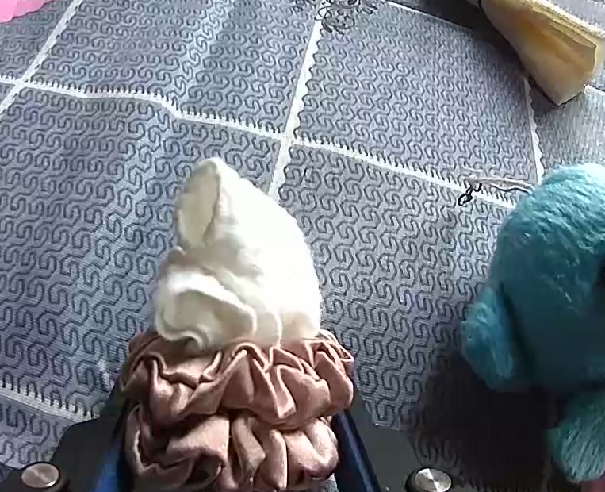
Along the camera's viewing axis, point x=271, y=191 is 154 mm out.
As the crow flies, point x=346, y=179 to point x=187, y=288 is 89 mm.
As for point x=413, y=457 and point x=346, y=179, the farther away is point x=346, y=179.
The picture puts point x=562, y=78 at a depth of 212 mm.
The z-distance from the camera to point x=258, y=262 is 93 mm.
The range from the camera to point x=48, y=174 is 139 mm.
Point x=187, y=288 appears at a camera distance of 87 mm.
